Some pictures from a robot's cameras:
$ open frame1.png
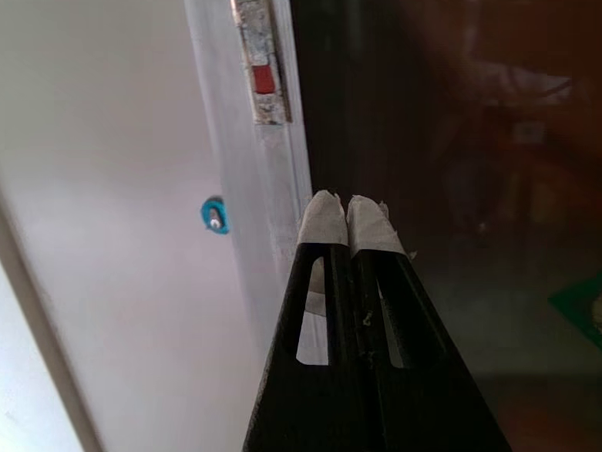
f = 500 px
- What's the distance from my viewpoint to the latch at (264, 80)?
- 0.286 m.
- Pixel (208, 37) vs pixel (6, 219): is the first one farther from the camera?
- Nope.
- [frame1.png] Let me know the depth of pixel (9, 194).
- 0.861 m.
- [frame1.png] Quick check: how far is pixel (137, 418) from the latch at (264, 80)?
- 0.907 m.
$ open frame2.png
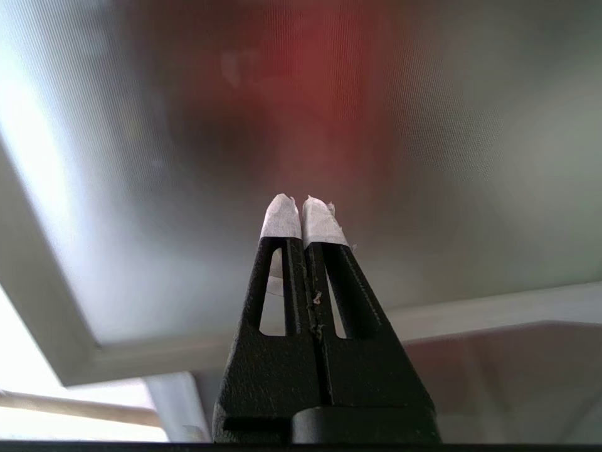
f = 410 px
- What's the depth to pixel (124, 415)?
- 1.030 m.
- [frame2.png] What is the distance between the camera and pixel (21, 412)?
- 1.039 m.
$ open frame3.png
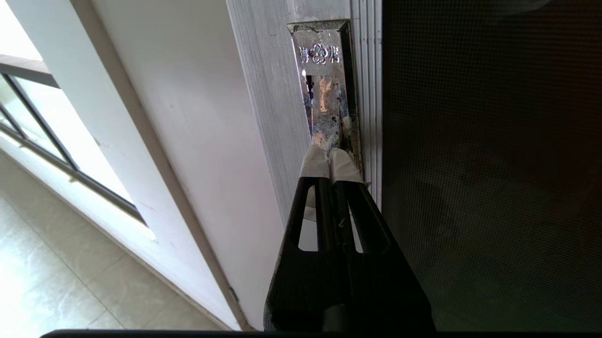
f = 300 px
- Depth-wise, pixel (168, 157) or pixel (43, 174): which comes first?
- Pixel (168, 157).
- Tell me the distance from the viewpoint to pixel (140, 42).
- 0.599 m.
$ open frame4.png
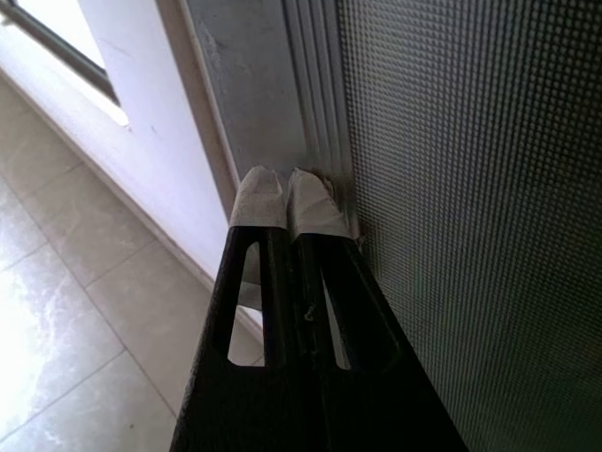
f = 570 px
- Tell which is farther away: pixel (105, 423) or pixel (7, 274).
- Pixel (7, 274).
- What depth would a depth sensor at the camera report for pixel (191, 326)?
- 1.638 m.
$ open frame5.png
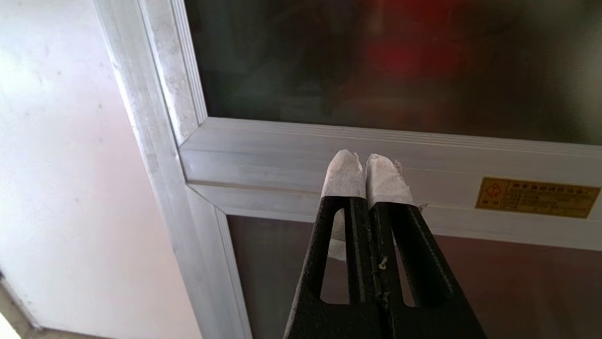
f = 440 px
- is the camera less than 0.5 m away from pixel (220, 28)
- Yep.
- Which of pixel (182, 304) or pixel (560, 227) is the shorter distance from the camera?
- Pixel (560, 227).
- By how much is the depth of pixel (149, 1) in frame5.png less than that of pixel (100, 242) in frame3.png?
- 1.881 m.
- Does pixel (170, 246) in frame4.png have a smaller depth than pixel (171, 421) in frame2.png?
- Nope.
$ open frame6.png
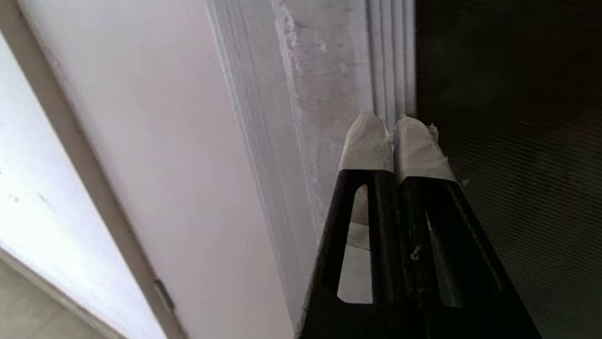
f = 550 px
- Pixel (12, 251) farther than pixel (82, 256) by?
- 0.525 m.
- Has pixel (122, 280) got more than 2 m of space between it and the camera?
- Nope.
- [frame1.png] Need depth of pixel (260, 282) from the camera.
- 0.365 m.
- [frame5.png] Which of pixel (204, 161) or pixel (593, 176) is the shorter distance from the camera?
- Pixel (593, 176).
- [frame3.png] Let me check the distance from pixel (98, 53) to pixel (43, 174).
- 2.595 m.
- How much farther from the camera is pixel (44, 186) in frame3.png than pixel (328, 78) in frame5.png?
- 2.541 m.
